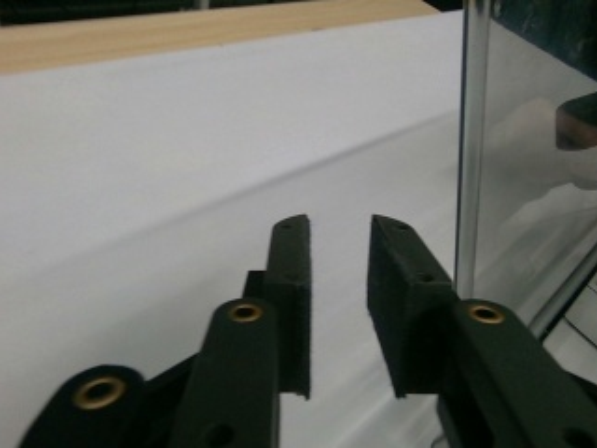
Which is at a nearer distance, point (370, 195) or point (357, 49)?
point (370, 195)

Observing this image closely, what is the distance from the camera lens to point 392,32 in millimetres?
419

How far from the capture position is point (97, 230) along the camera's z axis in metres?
0.19

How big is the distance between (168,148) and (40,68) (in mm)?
140

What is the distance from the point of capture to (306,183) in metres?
0.24

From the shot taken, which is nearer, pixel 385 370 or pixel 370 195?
pixel 385 370

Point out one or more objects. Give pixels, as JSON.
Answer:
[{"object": "lid", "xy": [553, 168]}]

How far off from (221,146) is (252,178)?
3.1 centimetres

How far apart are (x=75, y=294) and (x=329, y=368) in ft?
0.36

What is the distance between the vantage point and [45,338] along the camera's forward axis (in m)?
0.15

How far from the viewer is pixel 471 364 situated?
0.204 feet

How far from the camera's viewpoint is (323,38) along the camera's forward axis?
1.228 feet

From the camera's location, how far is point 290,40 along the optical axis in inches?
14.06

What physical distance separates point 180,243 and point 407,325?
138 mm

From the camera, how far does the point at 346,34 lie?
1.285ft

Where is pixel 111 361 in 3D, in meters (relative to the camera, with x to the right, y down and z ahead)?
(-0.070, 0.051, 0.152)

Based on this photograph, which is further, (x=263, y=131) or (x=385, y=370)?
(x=263, y=131)

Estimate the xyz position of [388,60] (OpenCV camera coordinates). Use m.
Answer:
(0.084, -0.152, 0.374)
